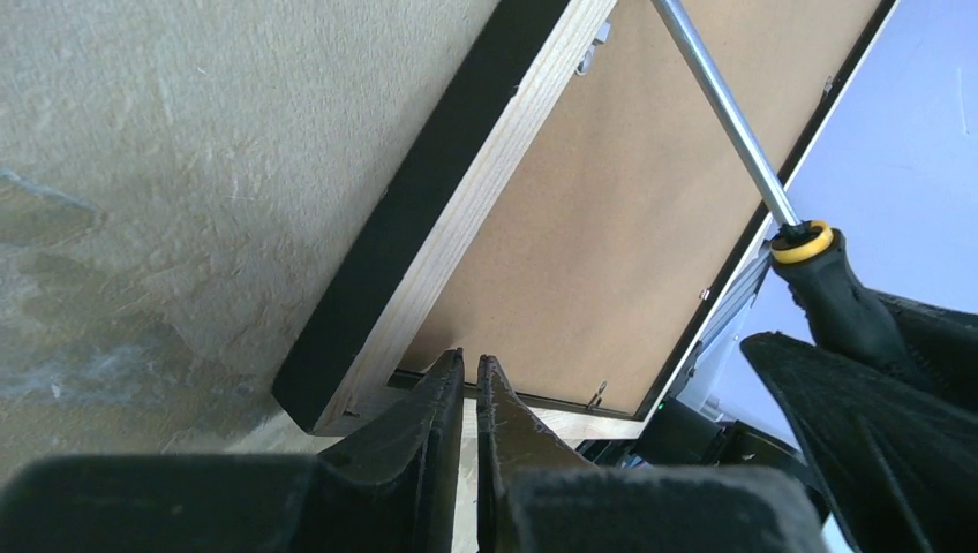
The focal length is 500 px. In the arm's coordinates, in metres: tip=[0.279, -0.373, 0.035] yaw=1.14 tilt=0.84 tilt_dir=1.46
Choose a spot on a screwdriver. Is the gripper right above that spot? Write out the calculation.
Screwdriver: at (850, 319)
Spot straight below the gripper: (446, 345)
Error right in the picture ≈ 0.084 m
Error up in the picture ≈ 0.012 m
Picture right, in the arm's axes = (cos(yaw), sin(yaw)) = (cos(1.14), sin(1.14)) = (0.418, 0.909)
Picture up, in the arm's axes = (-sin(yaw), cos(yaw)) = (-0.909, 0.418)
Move = error right × picture right + error up × picture up = 0.084 × (0.418, 0.909) + 0.012 × (-0.909, 0.418) = (0.024, 0.081) m
Goal = tip + move = (0.279, -0.373) + (0.024, 0.081) = (0.303, -0.292) m
Distance to move = √(0.024² + 0.081²) = 0.084 m
Lined up (within 0.02 m)? 0.084 ≥ 0.02, so no
